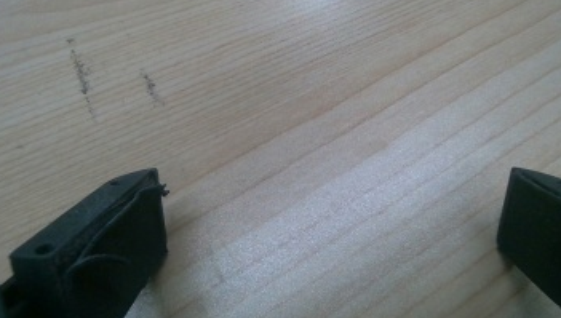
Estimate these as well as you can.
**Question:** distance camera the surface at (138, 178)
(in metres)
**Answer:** It's about 0.080 metres away.

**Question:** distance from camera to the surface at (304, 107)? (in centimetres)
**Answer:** 11.7 centimetres.

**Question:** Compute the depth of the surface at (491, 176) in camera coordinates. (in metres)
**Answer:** Looks like 0.104 metres.

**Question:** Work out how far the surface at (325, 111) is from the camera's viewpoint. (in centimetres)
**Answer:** Depth: 11.6 centimetres.

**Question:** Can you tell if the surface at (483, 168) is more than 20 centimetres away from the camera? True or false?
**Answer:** False

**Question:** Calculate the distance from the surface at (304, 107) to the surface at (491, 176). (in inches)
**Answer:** I'd say 2.5 inches.

